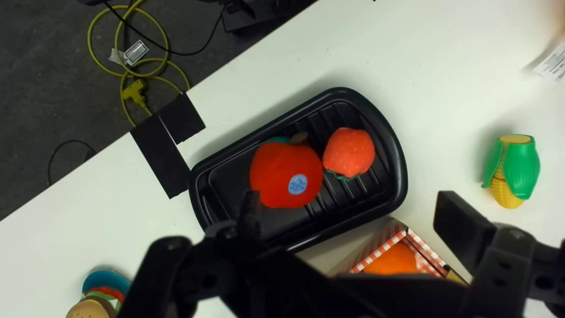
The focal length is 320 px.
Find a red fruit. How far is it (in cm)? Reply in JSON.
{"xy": [348, 159], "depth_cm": 33.3}
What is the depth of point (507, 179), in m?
0.320
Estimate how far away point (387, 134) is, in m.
0.339
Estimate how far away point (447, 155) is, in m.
0.362
